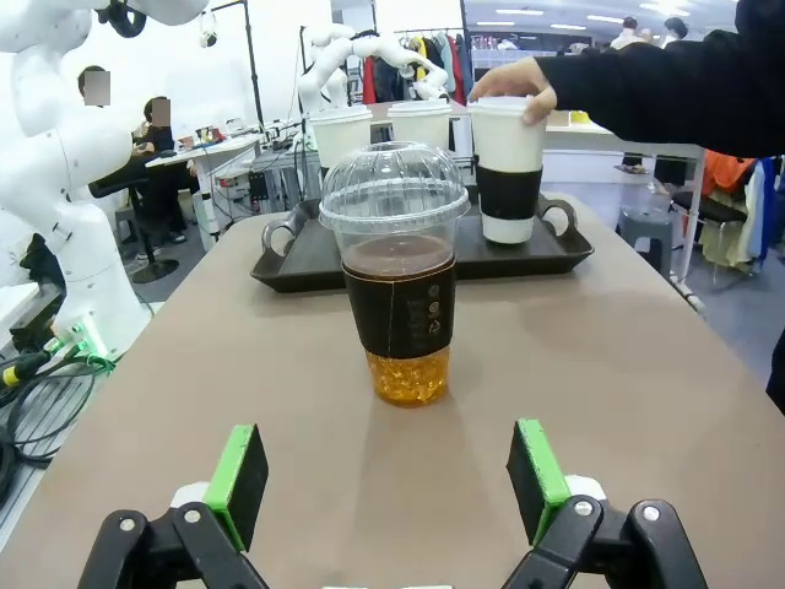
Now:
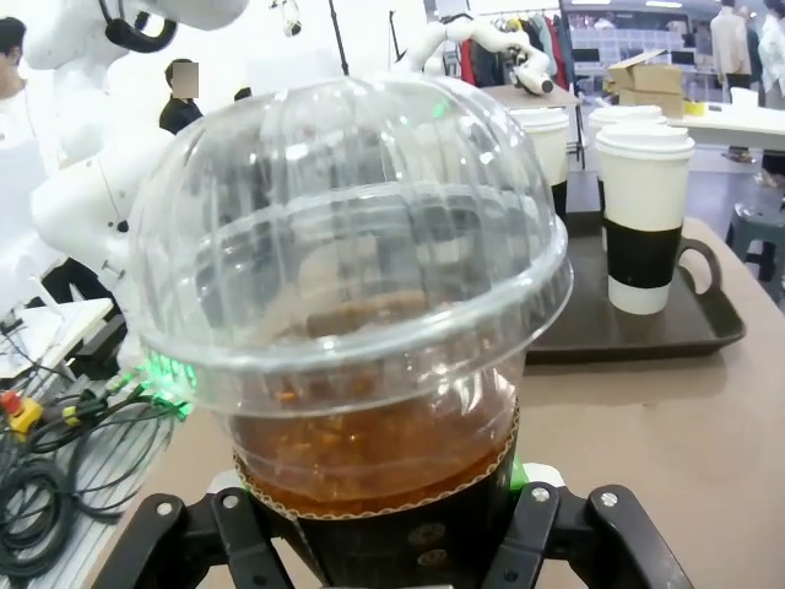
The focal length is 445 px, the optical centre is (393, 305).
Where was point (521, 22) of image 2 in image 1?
[425, 40]
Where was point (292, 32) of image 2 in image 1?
[208, 43]
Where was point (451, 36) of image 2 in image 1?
[357, 51]
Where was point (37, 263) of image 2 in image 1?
out of view
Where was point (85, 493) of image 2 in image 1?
[26, 445]
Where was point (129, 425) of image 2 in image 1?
[64, 385]
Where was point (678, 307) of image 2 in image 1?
[541, 245]
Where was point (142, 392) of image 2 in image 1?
[78, 352]
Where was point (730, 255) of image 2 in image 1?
[591, 215]
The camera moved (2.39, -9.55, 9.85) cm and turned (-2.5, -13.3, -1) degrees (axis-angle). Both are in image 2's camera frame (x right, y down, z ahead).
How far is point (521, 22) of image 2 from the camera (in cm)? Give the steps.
Same point in image 1: (425, 40)
Lens distortion: too large to triangulate
Depth by eye ~ 315.3 cm
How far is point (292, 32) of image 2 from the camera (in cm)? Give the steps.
Same point in image 1: (208, 43)
Lens distortion: too large to triangulate
Depth by eye ~ 204.7 cm
